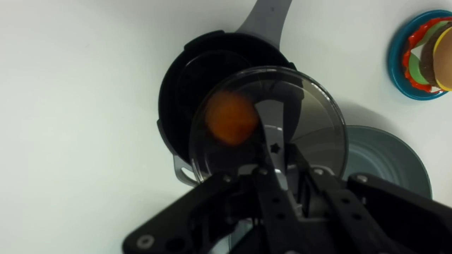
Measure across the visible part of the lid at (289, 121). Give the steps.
Real size ≈ 10.8 cm
Opposite edges: (192, 125), (343, 119)
Apparent size = √((343 − 192)² + (125 − 119)²) = 151 px
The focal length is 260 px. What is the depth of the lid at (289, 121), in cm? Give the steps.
Depth = focal length × real size ÷ apparent size = 260 × 10.8 ÷ 151 = 18.6 cm
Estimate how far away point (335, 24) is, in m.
0.284
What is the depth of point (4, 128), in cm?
25.6
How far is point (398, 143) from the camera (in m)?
0.292
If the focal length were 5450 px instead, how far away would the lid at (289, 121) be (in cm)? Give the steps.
Depth = focal length × real size ÷ apparent size = 5450 × 10.8 ÷ 151 = 389.8 cm
